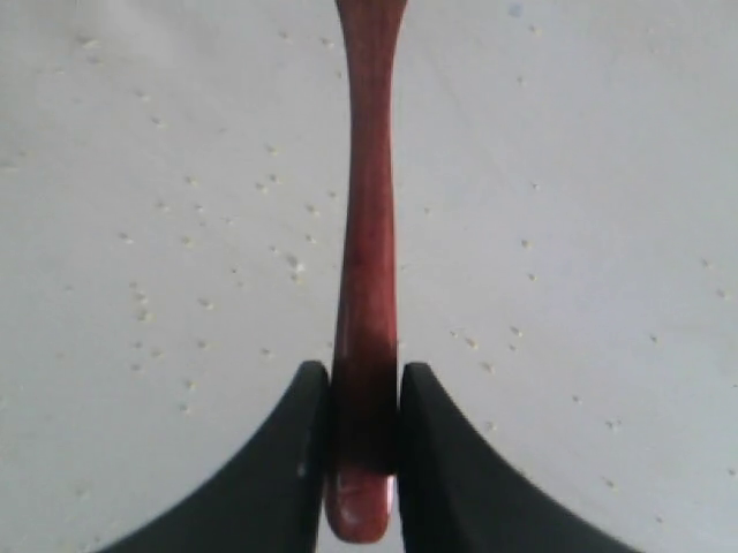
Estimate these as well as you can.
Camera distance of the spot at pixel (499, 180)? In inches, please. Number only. 7.6
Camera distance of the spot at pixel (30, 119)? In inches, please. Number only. 6.9
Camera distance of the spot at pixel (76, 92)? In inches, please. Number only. 7.0
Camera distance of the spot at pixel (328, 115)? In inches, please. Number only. 7.3
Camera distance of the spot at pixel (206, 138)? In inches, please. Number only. 7.2
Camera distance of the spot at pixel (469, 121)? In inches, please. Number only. 7.5
